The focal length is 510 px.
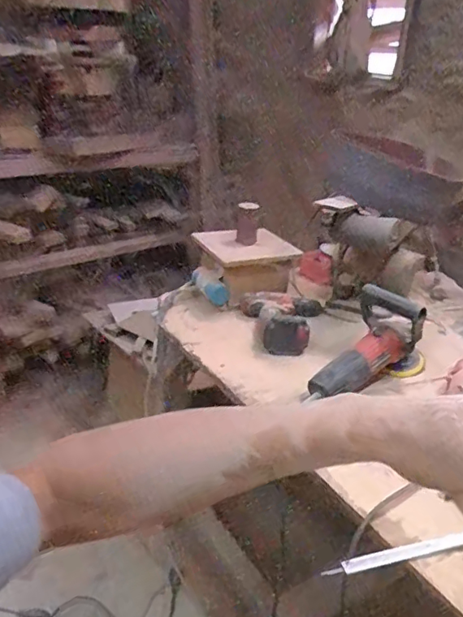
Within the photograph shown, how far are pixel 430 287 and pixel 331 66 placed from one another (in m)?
0.801

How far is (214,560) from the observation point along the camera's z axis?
4.142 feet

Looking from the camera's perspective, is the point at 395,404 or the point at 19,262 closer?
the point at 395,404

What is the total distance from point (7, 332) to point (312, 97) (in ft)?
4.356

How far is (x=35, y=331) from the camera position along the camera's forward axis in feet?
6.253

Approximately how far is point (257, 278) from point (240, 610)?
771 mm

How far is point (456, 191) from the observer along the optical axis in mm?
1334

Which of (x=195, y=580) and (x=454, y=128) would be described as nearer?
(x=195, y=580)

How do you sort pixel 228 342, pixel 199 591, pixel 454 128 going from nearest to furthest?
pixel 228 342 < pixel 199 591 < pixel 454 128

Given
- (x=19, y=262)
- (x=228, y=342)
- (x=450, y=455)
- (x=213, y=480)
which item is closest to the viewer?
(x=450, y=455)

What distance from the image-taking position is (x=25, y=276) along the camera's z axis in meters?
1.841

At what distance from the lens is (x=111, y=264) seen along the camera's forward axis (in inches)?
78.96

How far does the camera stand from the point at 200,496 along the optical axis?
36.1 cm

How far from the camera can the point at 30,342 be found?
191.8 cm

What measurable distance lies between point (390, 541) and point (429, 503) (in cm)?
8.8

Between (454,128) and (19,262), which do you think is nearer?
(454,128)

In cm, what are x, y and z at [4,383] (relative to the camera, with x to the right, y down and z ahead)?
(-80.0, 27.1, 190.3)

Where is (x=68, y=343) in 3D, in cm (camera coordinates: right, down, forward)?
(-57.0, 12.8, 187.8)

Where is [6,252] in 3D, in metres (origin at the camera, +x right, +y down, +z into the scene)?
(-0.715, -0.176, 1.724)

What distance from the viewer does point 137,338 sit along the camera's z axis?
5.419ft

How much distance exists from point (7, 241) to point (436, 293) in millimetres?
1311

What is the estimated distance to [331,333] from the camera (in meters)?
1.041

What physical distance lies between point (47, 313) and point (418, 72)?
1468mm
